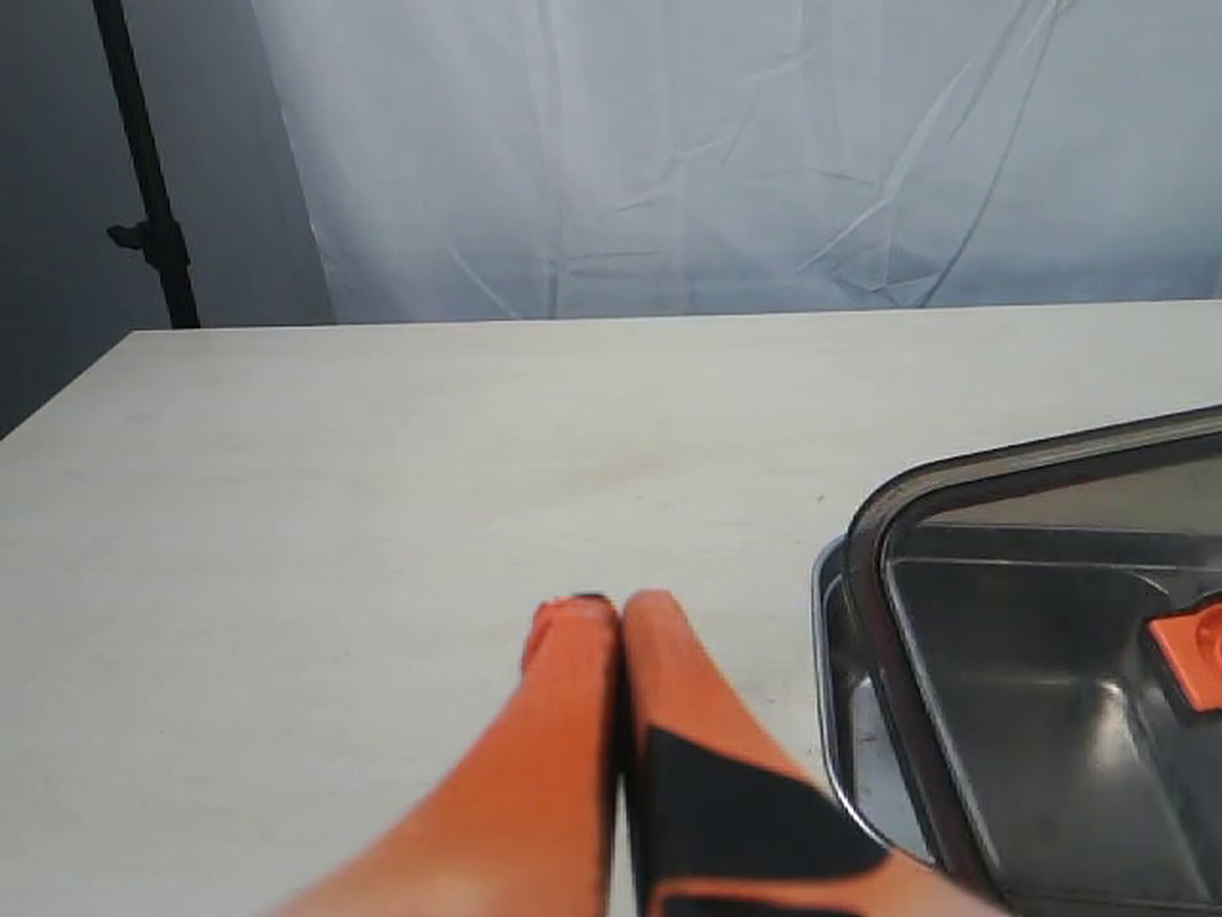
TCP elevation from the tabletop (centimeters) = 20
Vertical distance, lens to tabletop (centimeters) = 29
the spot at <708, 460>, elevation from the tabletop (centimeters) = 0
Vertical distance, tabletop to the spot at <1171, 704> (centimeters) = 2
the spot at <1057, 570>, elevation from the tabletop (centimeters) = 5
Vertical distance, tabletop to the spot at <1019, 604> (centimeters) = 4
